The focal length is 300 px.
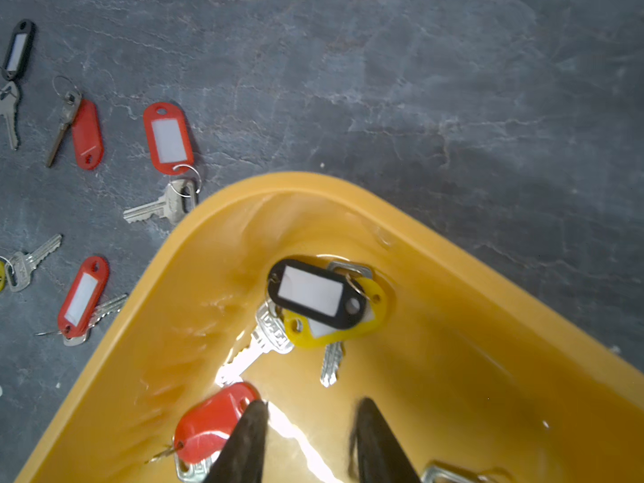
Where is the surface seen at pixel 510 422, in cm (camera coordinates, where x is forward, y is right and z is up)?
(12.0, 7.3, -6.5)

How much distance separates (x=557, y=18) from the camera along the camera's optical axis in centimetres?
13.5

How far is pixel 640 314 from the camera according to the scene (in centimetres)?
11.7

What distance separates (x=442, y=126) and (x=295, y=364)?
0.126 m

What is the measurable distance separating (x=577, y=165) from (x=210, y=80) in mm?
191

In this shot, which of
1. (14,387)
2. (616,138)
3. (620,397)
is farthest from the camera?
(14,387)

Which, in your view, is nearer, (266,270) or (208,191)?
(266,270)

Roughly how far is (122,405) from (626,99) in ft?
0.764

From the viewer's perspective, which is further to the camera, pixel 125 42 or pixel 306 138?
pixel 125 42

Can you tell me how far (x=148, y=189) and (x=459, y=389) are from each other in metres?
0.193

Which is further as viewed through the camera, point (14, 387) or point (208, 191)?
point (14, 387)

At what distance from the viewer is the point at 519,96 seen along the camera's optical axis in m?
0.135

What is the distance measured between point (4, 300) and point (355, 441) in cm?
25.0

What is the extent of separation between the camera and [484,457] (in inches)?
4.77

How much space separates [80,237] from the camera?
0.190m

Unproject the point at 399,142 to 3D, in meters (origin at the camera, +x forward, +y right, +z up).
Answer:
(0.146, 0.037, 0.045)

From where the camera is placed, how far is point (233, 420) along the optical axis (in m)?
0.146

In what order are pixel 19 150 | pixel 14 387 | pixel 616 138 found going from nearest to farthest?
pixel 616 138
pixel 14 387
pixel 19 150

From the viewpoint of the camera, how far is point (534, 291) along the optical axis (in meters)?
0.126

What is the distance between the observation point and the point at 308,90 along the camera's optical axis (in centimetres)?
16.1

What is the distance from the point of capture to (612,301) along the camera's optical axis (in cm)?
12.0

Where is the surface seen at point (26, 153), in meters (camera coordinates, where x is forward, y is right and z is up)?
(0.212, -0.220, 0.061)

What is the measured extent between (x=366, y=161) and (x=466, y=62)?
2.46 inches
